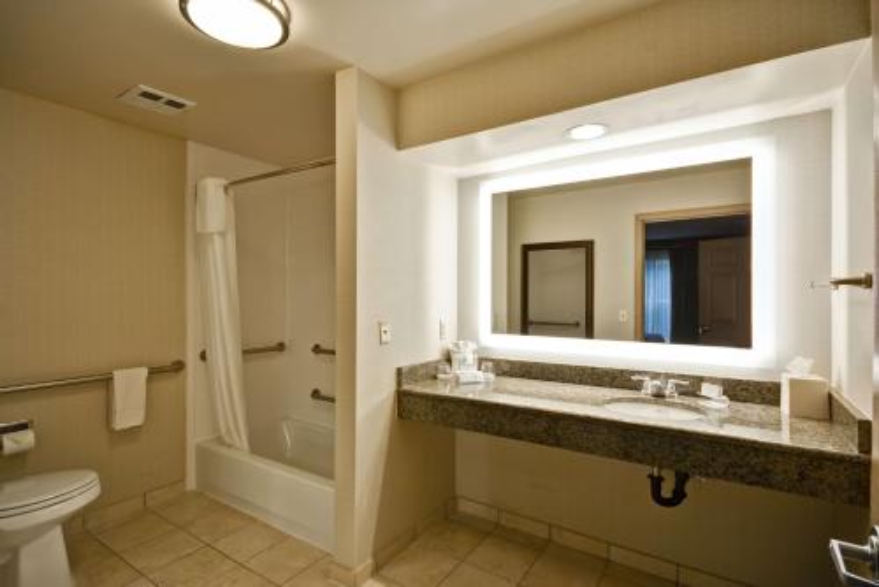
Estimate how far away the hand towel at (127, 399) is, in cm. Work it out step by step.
Opposite edges: (129, 368), (129, 429)
True size ≈ 35.0 cm
Size in the image = 429 − 368 = 61 px
Focal length ≈ 420 px
Distance = focal length × true size / size in the image = 420 × 35.0 / 61 = 241.0 cm
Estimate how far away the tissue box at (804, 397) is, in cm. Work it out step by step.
Opposite edges: (780, 399), (829, 399)
True size ≈ 17.9 cm
Size in the image = 829 − 780 = 49 px
Distance = focal length × true size / size in the image = 420 × 17.9 / 49 = 153.4 cm
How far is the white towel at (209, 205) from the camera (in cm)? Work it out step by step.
Opposite edges: (210, 177), (210, 234)
True size ≈ 35.7 cm
Size in the image = 234 − 177 = 57 px
Distance = focal length × true size / size in the image = 420 × 35.7 / 57 = 263.1 cm
